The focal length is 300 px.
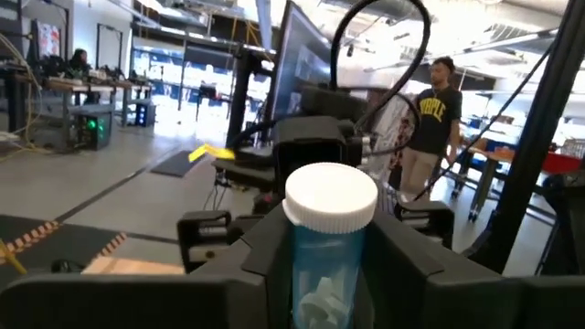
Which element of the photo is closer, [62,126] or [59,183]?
[59,183]

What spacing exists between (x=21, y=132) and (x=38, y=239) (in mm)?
2490

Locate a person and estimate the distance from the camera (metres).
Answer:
[437,119], 2.829 metres

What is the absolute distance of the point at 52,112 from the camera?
386.2 cm

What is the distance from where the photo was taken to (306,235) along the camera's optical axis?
84 millimetres

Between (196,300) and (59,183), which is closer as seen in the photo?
(196,300)

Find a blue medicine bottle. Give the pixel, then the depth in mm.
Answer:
[330,251], 85 mm

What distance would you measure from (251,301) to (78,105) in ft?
16.42

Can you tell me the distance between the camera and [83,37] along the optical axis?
4.64m

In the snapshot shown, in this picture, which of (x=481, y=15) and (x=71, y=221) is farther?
(x=481, y=15)

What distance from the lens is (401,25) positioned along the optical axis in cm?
475.2

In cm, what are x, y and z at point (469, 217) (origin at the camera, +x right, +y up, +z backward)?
(232.2, -66.3, -390.6)

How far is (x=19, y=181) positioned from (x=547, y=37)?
19.953 ft

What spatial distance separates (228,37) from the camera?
5.29 m

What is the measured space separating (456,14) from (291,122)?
4.55 metres

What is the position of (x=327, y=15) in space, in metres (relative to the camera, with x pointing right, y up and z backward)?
(0.481, 2.212, -4.304)

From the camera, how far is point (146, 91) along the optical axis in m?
5.34

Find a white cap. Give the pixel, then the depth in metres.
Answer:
[331, 194], 0.084 metres

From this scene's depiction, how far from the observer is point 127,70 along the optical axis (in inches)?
206.42

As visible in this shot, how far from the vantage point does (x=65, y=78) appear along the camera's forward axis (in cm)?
385.4
